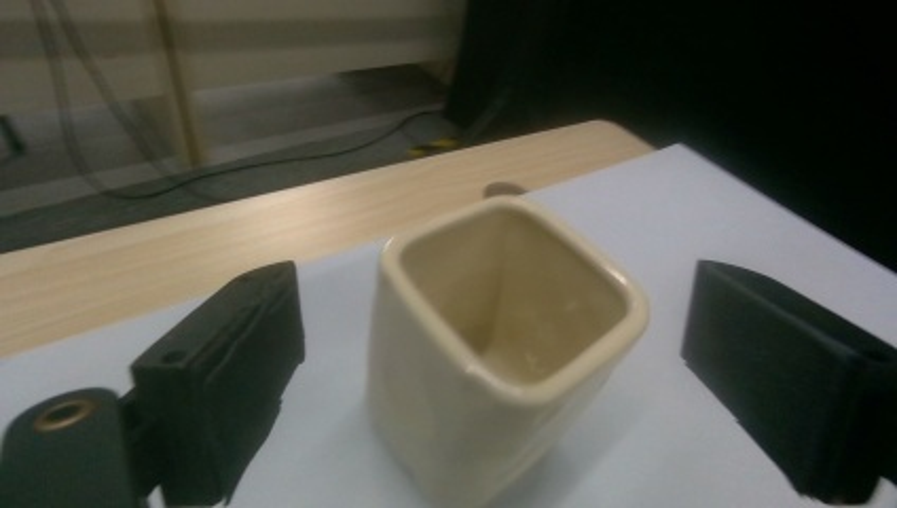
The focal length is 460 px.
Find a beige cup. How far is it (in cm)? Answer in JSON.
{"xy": [513, 312], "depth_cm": 23.3}
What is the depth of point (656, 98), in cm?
98.8
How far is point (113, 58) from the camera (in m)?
1.071
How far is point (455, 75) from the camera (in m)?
1.509
